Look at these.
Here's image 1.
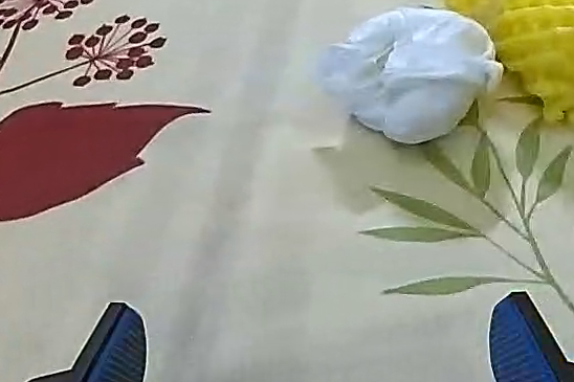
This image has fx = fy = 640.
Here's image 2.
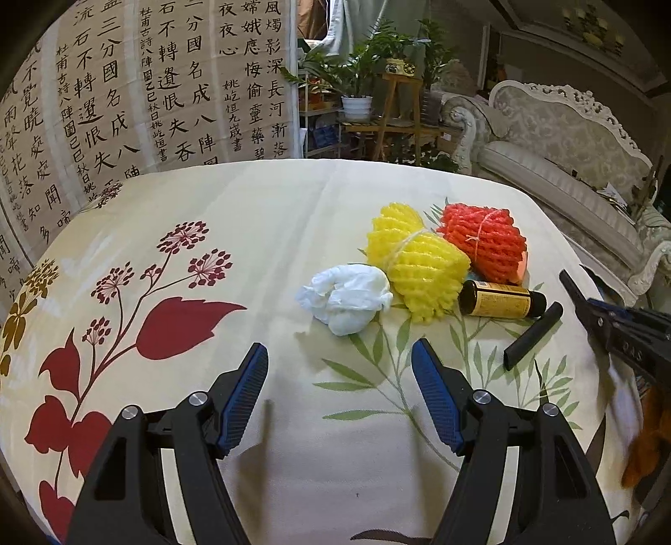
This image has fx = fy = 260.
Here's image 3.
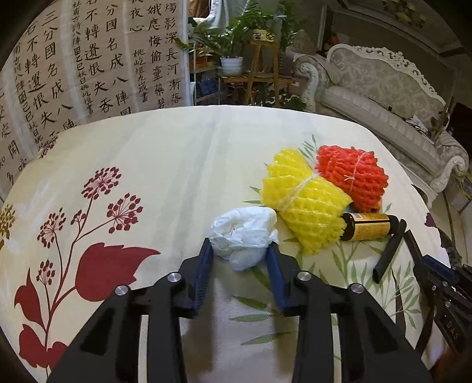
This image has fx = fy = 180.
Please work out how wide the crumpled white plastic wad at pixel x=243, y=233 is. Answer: Looks like 0.042 m.
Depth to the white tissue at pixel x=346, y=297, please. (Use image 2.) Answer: I'd say 0.132 m.
